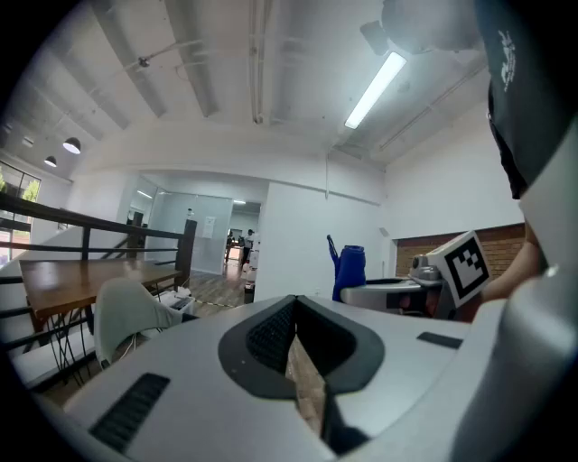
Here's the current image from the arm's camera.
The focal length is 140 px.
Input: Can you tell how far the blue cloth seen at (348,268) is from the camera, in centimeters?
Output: 16.3 cm
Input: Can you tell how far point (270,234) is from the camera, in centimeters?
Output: 218.4 cm
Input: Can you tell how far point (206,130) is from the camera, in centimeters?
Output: 217.3 cm
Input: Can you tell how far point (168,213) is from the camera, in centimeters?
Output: 356.1 cm
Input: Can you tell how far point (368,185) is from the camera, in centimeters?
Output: 255.8 cm
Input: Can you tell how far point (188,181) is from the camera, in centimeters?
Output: 371.8 cm
